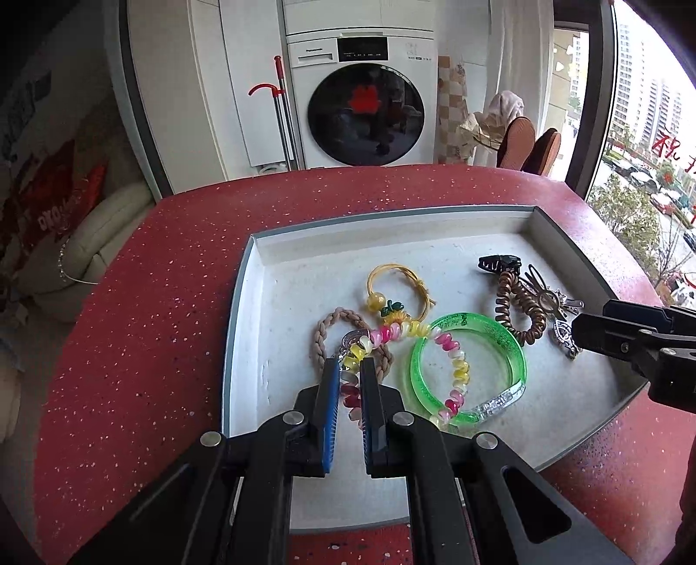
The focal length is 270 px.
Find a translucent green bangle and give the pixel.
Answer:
[513, 347]

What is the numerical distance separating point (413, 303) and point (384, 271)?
3.9cm

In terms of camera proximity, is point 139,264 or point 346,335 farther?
point 139,264

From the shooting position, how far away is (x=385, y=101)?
0.888 meters

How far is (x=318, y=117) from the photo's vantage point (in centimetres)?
94.5

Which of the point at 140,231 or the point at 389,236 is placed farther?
the point at 140,231

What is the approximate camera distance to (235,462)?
0.205 feet

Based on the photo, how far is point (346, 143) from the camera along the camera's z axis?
1.044m

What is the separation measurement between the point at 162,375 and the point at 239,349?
0.291 ft

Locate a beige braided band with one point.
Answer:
(321, 334)

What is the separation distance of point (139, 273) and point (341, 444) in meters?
0.306

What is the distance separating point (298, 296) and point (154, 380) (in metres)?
0.141

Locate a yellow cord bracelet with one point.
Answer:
[417, 283]

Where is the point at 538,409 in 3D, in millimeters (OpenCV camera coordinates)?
(121, 72, 131)

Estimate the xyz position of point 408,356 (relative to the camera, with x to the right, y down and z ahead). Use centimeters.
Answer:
(3.6, 3.8, 16.6)

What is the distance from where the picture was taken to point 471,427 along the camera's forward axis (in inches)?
5.17

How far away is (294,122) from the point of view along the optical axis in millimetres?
962

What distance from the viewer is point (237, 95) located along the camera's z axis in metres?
0.841

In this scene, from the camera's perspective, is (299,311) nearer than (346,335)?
No

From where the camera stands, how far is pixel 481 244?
0.236 m
